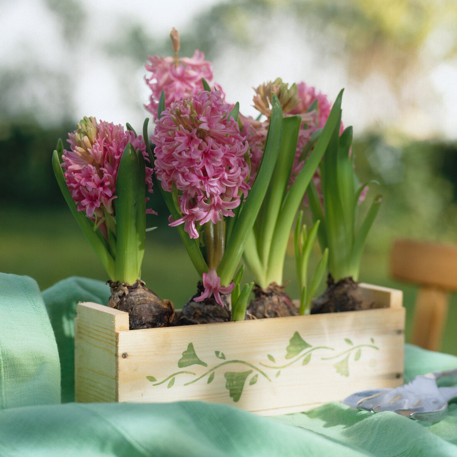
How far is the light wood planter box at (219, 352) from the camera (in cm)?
125.3
